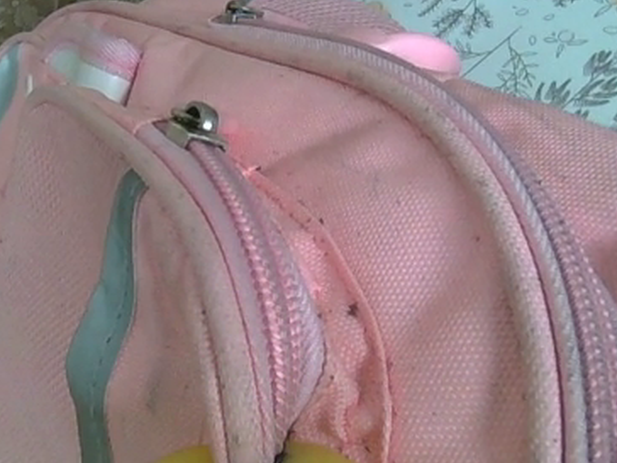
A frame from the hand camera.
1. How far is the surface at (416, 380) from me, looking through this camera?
Roughly 0.108 m.
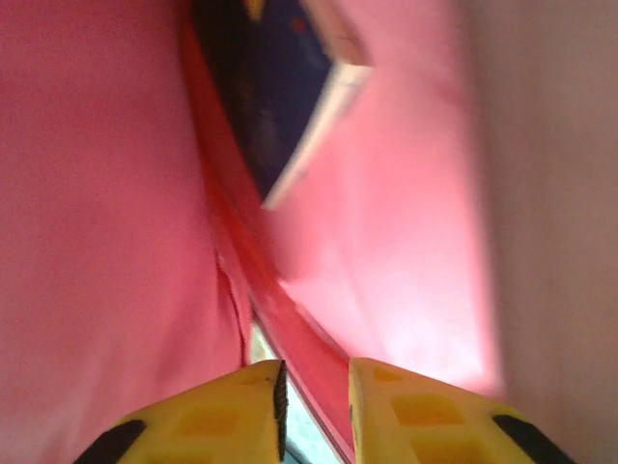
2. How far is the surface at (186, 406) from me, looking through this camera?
Roughly 0.070 m.
